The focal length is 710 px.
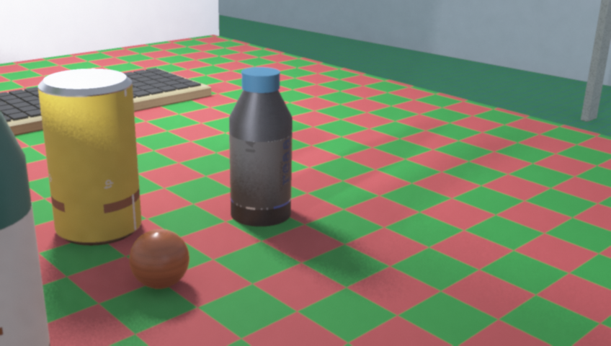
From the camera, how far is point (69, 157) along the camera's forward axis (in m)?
0.51

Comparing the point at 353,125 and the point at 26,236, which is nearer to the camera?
the point at 26,236

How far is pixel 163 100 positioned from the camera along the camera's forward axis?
883 mm

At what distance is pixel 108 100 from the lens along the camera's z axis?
0.50 m

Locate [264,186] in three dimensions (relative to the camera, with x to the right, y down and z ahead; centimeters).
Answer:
(-3.3, 1.1, 56.3)

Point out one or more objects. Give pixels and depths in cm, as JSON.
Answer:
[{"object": "bottle", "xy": [260, 151], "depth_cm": 55.2}, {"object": "ball", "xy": [159, 259], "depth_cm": 46.2}, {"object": "can", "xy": [91, 155], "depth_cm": 51.0}]

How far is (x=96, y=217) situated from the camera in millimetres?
527

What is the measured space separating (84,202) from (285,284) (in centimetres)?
16.0

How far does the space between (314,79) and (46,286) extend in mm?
614

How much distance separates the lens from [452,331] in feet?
1.46

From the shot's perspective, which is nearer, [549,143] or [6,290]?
[6,290]

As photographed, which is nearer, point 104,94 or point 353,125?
point 104,94

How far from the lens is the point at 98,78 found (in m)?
0.52

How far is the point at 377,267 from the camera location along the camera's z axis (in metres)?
0.52

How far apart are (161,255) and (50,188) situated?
128mm

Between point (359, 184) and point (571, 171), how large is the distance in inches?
8.61

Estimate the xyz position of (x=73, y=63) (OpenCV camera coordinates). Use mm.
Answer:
(-352, -166, 1086)

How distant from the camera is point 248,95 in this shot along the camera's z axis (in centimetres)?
55.0
